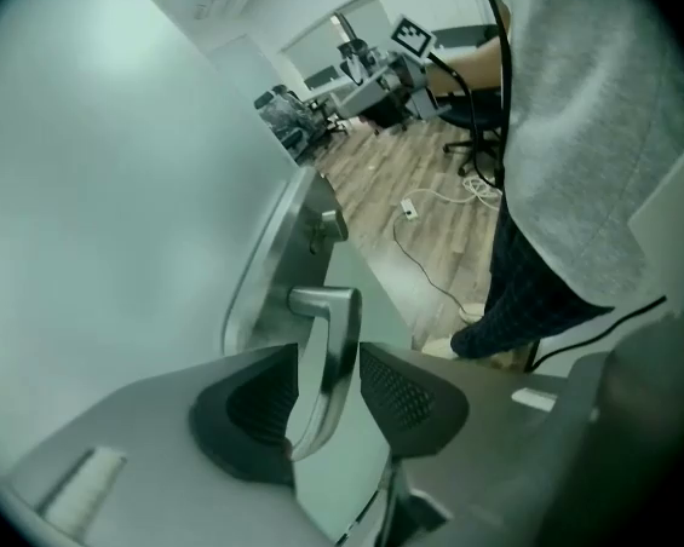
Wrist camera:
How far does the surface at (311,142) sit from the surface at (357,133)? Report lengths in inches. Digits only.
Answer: 27.7
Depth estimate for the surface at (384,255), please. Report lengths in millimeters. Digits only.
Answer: 1189
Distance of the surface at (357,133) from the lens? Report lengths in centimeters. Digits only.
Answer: 208.3
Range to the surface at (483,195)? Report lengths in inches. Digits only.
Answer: 39.6
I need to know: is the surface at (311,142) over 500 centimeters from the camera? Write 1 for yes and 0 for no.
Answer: 0
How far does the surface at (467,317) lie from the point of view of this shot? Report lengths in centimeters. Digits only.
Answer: 82.1
